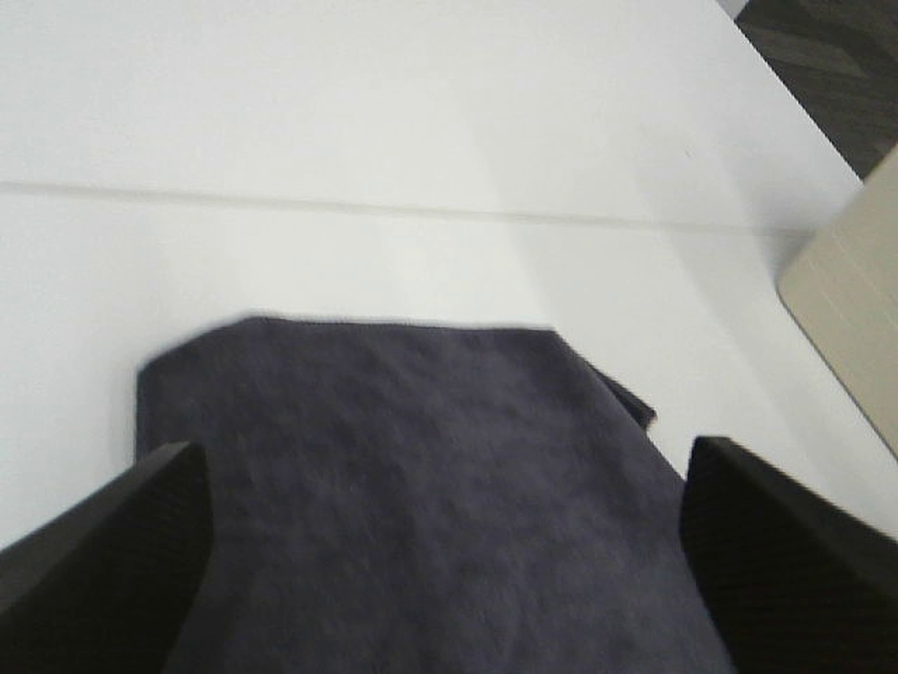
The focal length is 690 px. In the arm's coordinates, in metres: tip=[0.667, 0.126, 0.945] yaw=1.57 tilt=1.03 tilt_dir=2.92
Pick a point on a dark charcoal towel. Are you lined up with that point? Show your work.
Dark charcoal towel: at (441, 499)
Spot straight below the gripper: below the picture
Offset right in the picture ≈ 0.087 m
Offset up in the picture ≈ 0.088 m
Picture right, in the arm's axes = (cos(yaw), sin(yaw)) = (cos(1.57), sin(1.57)) = (0.001, 1.000)
Picture up, in the arm's axes = (-sin(yaw), cos(yaw)) = (-1.000, 0.001)
Move = offset right * picture right + offset up * picture up = 0.087 * (0.001, 1.000) + 0.088 * (-1.000, 0.001) = (-0.088, 0.087) m
Target = tip + move = (0.667, 0.126) + (-0.088, 0.087) = (0.579, 0.213) m
Length of the move = sqrt((-0.088)^2 + 0.087^2) = 0.124 m
Lined up (within 0.02 m)? 0.124 >= 0.02, so no
